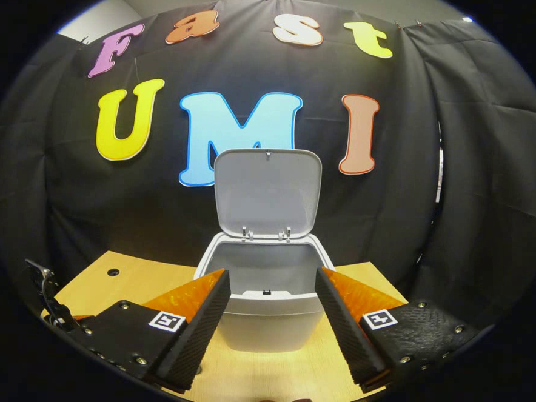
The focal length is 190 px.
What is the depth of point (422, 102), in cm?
49.6
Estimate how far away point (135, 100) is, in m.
0.450
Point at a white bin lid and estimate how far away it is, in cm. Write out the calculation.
Pixel: (268, 178)
Edge pixels: (215, 193), (319, 193)
Size in pixels = 319 - 215 = 104 px
Physical size ≈ 18.5 cm
Distance = focal length · physical size / size in pixels = 190 · 18.5 / 104 = 33.8 cm
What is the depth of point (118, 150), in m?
0.472
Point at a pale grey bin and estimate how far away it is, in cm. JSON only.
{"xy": [271, 255], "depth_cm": 38.3}
